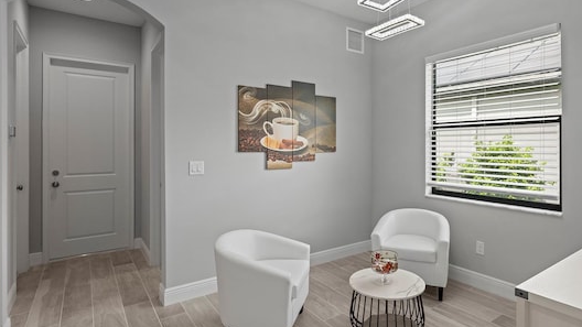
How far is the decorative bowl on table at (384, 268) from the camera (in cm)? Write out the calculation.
Edge pixels: (384, 250), (384, 283)
Physical span ≈ 23.1 cm
Apparent span = 283 - 250 = 33 px
Focal length ≈ 340 px
Distance = focal length × physical span / apparent span = 340 × 23.1 / 33 = 238.0 cm
